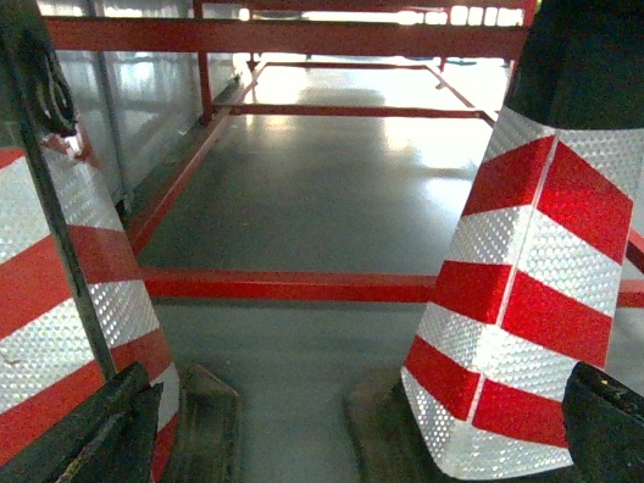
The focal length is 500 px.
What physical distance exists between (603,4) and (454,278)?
30.2 centimetres

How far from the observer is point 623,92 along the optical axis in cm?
44.0

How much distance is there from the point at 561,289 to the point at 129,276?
0.448 metres

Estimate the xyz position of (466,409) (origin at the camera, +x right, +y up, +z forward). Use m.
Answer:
(0.164, -0.191, 0.550)

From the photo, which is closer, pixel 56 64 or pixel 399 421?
pixel 56 64

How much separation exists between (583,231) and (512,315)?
10.6 centimetres

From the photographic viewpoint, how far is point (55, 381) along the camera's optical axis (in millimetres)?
436

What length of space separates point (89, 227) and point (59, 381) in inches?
5.60

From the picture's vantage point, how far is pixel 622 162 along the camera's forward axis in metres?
0.463

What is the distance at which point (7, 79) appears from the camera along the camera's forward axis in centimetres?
35.2

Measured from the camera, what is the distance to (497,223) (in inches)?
19.99

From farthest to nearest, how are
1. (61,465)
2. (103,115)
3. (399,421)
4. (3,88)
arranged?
(103,115) → (399,421) → (3,88) → (61,465)

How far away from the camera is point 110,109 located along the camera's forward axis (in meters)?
1.243

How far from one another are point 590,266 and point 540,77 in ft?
0.632

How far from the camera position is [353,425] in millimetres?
746

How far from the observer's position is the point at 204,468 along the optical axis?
62.4cm

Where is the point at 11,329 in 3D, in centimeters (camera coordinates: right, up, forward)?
(-26.8, -7.7, 41.9)

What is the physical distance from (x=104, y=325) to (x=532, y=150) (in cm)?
42.9

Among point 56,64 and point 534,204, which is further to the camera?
point 534,204

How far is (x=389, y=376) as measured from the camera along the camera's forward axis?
0.831 meters

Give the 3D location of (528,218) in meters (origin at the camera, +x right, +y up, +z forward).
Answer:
(0.197, 0.021, 0.473)

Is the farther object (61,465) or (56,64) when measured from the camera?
(56,64)

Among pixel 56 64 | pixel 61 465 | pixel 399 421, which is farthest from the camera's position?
pixel 399 421
